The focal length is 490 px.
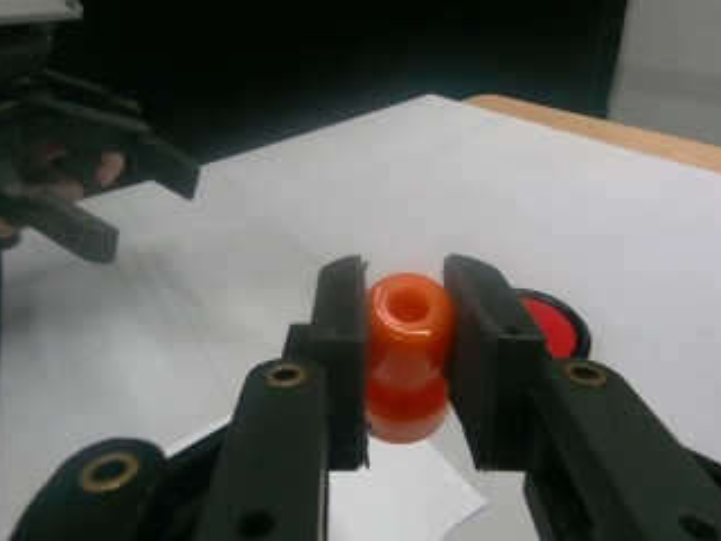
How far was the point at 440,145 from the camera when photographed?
0.486 meters

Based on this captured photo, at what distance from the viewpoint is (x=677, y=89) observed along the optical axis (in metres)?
1.486

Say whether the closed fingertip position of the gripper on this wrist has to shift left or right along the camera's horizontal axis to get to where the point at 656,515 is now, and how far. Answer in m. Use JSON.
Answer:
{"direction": "right", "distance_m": 0.019}

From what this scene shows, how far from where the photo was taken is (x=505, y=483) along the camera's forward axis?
0.192 metres

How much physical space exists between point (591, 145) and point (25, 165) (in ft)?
1.444

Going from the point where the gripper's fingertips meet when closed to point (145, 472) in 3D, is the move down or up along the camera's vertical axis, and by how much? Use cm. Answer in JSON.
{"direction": "down", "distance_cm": 1.7}

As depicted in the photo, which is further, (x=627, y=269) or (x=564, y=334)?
(x=627, y=269)

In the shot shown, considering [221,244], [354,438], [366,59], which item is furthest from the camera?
[366,59]

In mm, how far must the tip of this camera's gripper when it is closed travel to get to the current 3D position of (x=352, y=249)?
237

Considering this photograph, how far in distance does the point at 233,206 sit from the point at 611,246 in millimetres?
299

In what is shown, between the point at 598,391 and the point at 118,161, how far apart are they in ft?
0.969

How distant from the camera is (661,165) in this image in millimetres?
400

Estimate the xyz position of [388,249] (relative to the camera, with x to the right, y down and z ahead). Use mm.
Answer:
(20, -15, 342)

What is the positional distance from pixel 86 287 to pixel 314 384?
337 millimetres

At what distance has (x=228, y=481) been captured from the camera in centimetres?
5.1

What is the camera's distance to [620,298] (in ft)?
0.896

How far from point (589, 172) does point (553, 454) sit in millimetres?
387

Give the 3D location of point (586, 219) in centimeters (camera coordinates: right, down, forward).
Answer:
(16.0, -3.6, 34.5)

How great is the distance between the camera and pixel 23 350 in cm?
29.7

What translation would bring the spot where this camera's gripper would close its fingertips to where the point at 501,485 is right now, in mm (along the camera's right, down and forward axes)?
(46, 78, 80)

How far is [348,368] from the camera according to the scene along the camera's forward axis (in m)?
0.073

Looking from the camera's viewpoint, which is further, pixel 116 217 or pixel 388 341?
pixel 116 217

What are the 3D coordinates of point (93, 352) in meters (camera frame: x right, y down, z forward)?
(-0.157, 0.049, 0.288)

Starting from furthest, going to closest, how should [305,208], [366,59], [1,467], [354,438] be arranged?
[366,59], [305,208], [1,467], [354,438]

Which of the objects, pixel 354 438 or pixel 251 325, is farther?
pixel 251 325

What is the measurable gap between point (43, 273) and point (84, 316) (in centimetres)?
8.2

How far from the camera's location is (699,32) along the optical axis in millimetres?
1378
